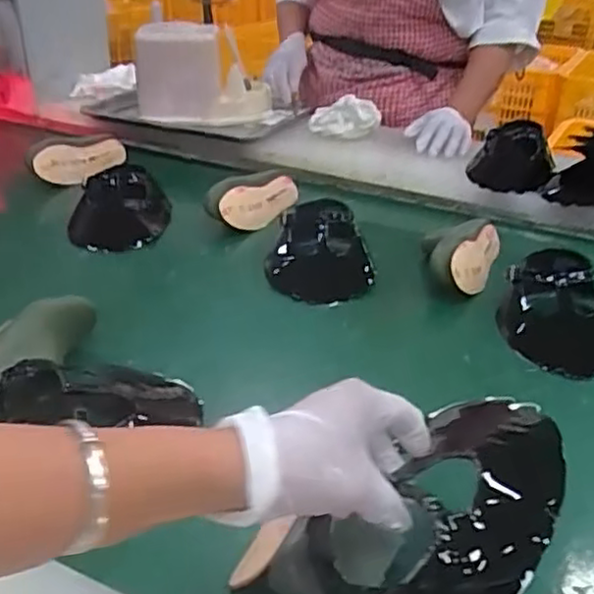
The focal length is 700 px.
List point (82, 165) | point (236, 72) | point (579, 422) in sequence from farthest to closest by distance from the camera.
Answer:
point (236, 72)
point (82, 165)
point (579, 422)

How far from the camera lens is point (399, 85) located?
134.4 cm

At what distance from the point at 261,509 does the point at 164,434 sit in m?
0.055

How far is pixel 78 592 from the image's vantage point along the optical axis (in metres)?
0.417

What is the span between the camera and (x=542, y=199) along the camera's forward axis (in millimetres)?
1034

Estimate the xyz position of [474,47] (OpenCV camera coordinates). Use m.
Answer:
(0.322, -0.451, 1.282)

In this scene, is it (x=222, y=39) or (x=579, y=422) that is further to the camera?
(x=222, y=39)

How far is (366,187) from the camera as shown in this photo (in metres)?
1.166

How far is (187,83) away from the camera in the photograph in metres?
1.393

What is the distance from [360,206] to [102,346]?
0.566 metres

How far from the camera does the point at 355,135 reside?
1.267 metres

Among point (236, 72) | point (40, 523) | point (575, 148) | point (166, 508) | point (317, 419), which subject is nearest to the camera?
point (40, 523)

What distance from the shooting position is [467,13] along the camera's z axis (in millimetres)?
1249

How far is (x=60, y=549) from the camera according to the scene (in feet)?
0.945

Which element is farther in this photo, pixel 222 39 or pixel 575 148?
pixel 222 39

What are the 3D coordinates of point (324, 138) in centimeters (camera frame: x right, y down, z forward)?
(5.0, -28.3, 126.6)

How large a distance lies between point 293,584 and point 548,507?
0.174 m

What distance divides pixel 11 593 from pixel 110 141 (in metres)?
1.001

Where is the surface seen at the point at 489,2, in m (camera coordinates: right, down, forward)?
(0.337, -0.514, 1.242)

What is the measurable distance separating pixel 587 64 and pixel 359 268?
195.2cm

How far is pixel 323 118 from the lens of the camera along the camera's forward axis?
125.3 cm

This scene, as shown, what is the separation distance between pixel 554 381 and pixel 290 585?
38.9 cm
